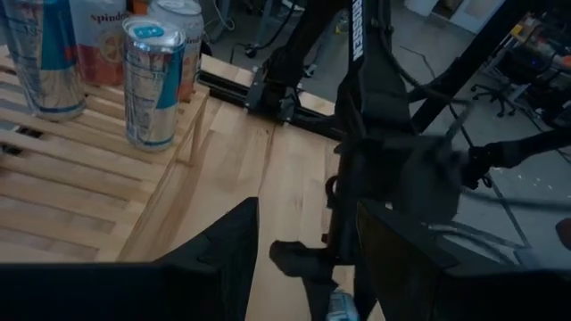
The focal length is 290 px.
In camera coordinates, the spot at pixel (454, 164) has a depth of 9.6 in.
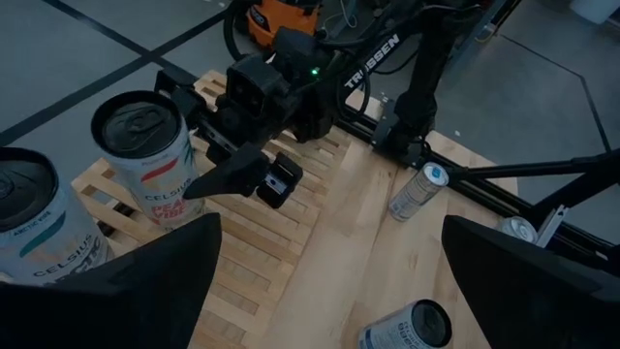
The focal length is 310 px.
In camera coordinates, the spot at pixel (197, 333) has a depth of 11.2 in.
